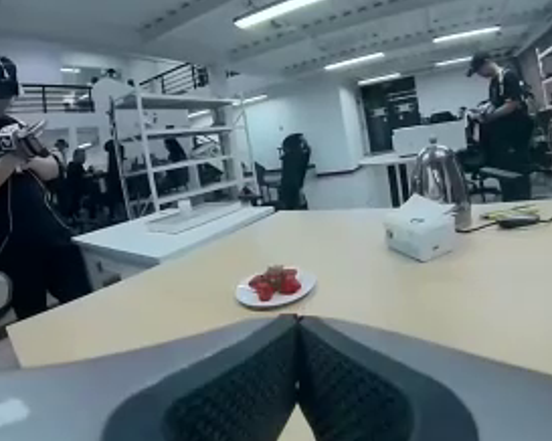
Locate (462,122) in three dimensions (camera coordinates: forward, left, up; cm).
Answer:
(214.8, -153.0, 76.8)

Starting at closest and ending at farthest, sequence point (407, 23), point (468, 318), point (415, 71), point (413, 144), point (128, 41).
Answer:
point (468, 318) < point (413, 144) < point (128, 41) < point (407, 23) < point (415, 71)

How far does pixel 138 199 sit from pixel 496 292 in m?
3.85

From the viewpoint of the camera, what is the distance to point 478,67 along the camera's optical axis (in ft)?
6.64

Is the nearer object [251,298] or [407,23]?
[251,298]

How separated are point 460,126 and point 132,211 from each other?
12.269ft

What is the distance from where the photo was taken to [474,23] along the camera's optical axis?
3817mm

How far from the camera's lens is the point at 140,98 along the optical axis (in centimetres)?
298.2

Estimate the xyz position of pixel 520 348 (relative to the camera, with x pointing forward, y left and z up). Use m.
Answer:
(0.284, -0.273, -0.159)

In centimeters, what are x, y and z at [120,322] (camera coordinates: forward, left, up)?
(55.0, 29.2, -19.8)

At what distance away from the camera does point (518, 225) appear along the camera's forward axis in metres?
0.59

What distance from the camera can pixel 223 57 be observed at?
4.70 metres

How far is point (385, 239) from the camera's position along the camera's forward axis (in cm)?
71.7

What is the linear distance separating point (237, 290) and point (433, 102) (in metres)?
5.27

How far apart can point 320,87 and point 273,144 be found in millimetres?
1393

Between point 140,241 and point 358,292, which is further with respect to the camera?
point 140,241

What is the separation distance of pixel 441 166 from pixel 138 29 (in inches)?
166.09

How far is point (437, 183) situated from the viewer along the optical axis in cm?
63.9

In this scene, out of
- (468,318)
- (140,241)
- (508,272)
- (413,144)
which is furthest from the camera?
(413,144)

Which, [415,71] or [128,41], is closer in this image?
[128,41]

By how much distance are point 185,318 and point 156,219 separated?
0.89 m

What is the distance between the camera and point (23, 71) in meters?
4.77

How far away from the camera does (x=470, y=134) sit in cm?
219.9
